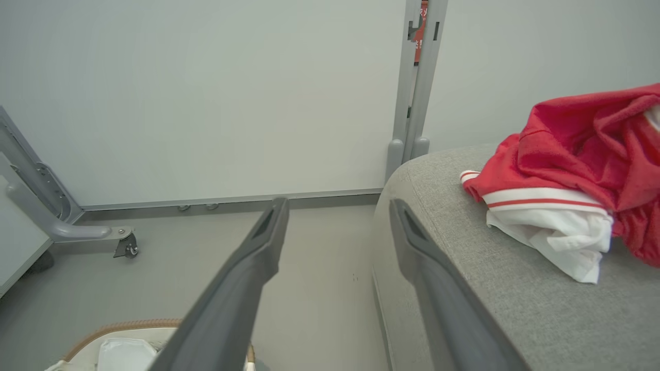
Euclidean distance point <219, 66> to point <177, 124> (mm): 186
point <307, 255> compared to point <282, 75>, nearer: point <282, 75>
depth difference (point <263, 99> farther than point <557, 176>) (mm): 396
point <177, 124> range from camera (mm): 613
camera-to-point <330, 255> distance (mm): 662
